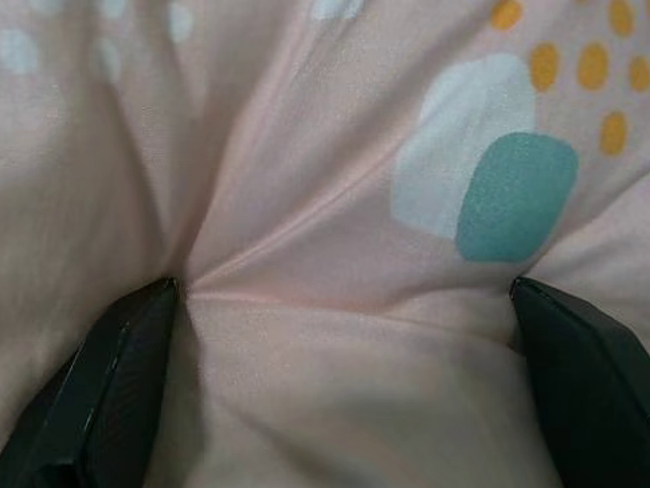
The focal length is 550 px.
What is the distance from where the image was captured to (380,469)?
0.087 metres

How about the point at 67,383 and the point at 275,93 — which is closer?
the point at 67,383

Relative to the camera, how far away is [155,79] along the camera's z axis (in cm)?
8.5

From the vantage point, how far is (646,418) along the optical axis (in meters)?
0.072

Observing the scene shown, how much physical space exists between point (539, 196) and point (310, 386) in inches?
2.08

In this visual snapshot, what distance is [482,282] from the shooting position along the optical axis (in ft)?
0.340

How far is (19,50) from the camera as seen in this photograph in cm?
7.4

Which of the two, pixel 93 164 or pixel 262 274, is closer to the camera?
pixel 93 164

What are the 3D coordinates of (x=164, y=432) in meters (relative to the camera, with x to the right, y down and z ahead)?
(-0.028, 0.033, 0.094)

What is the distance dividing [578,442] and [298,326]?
0.049m

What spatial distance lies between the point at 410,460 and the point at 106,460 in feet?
0.153

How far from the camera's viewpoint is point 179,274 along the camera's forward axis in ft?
0.340

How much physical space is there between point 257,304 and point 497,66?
6.1 cm

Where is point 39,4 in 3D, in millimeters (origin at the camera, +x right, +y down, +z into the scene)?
(-42, -36, 76)

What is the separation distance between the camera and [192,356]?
0.098 meters

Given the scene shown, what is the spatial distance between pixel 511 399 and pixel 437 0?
0.234 feet

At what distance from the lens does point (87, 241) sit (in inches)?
3.24

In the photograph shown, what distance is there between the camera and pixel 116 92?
8.2cm

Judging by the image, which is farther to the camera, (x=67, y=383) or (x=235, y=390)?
(x=235, y=390)

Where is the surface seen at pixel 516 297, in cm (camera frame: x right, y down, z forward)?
(3.7, 1.0, 10.7)

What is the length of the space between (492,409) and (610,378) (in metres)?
0.022
